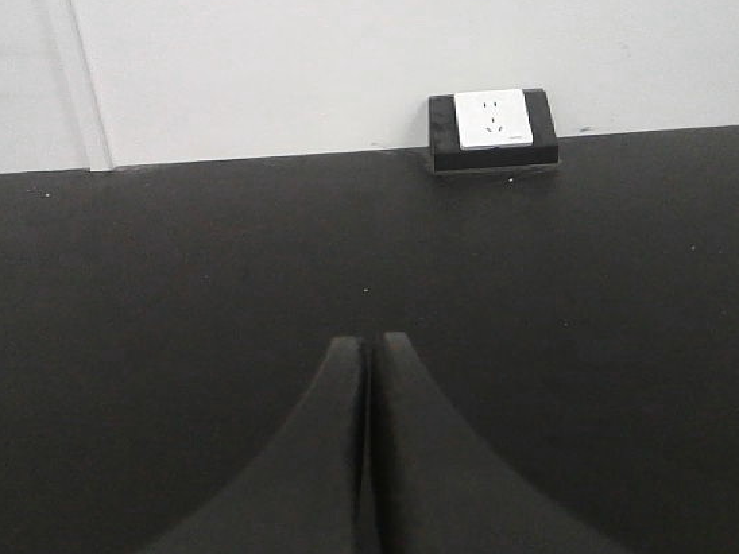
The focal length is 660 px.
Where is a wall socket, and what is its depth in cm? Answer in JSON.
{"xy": [492, 117], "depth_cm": 80.1}
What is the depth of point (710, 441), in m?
0.386
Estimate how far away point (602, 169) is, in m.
0.761
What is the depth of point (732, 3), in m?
0.793
